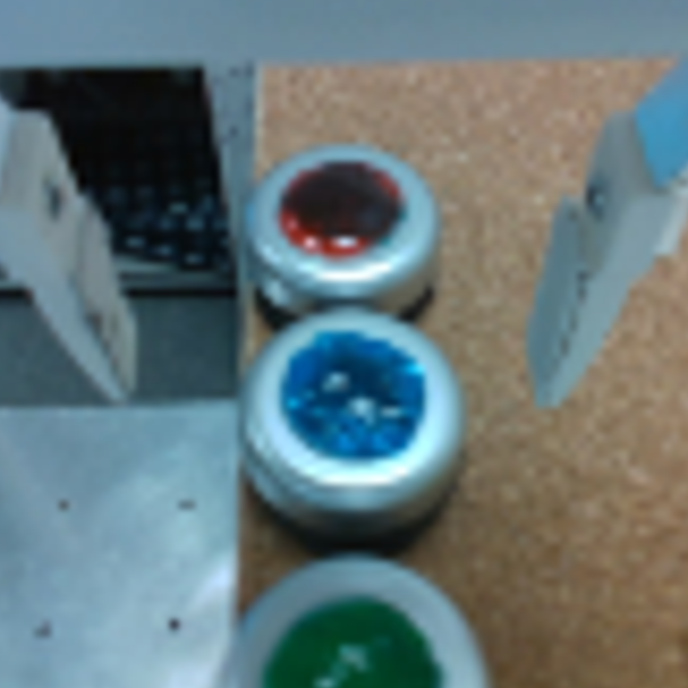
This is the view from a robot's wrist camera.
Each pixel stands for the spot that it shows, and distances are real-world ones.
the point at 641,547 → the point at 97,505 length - 22.6 inches
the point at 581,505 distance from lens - 11.2 inches
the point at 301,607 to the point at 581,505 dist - 4.0 inches
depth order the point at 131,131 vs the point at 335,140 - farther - the point at 131,131
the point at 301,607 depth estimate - 9.2 inches
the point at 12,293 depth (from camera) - 79.5 inches
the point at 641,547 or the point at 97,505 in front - the point at 641,547
